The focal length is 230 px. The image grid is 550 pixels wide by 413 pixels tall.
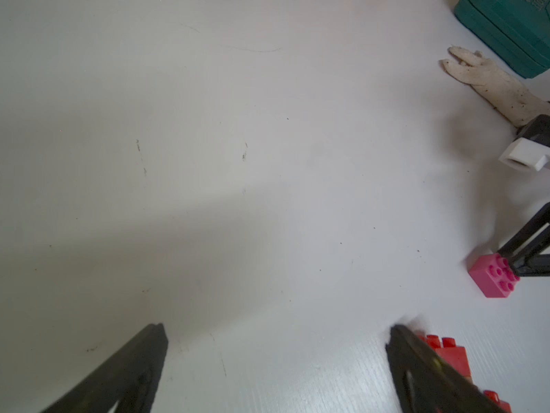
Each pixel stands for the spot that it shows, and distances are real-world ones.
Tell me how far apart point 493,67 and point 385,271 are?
1.272 feet

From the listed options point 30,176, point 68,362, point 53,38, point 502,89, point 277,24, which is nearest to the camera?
point 68,362

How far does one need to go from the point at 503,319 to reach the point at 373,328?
158 mm

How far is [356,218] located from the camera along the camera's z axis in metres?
0.24

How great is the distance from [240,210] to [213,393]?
13.3 centimetres

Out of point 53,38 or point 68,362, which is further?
point 53,38

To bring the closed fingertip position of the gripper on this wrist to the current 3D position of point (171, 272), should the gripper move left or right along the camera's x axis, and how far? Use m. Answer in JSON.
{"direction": "left", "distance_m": 0.084}

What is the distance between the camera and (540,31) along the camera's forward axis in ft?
1.23

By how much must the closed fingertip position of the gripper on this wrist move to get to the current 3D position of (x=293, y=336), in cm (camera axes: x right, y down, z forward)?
(1.5, 5.1, 9.6)

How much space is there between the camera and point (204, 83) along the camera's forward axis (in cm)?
25.3

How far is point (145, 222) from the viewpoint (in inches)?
7.63

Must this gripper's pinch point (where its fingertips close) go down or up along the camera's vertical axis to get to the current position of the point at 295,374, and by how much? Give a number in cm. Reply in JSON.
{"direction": "down", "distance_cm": 7.5}

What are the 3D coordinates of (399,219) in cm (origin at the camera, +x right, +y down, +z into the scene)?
(13.8, 1.4, 25.4)

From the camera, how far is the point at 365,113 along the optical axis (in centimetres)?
29.5

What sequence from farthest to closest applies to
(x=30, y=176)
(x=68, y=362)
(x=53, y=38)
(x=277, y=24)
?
(x=277, y=24)
(x=53, y=38)
(x=30, y=176)
(x=68, y=362)

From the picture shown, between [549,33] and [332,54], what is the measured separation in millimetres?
390

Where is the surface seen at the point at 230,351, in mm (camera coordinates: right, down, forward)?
(-34, 104, 178)

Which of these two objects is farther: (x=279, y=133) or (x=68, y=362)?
(x=279, y=133)

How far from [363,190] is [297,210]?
3.24 inches

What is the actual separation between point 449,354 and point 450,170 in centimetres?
21.1

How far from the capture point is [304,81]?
0.947 feet

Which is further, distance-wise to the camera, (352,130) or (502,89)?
(502,89)

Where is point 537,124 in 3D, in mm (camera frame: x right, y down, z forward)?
(284, -83, 247)

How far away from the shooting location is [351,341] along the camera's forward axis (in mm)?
201

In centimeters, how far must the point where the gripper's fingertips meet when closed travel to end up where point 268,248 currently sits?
11.6

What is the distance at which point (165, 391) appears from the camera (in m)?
0.16

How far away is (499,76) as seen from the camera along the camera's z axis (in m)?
0.37
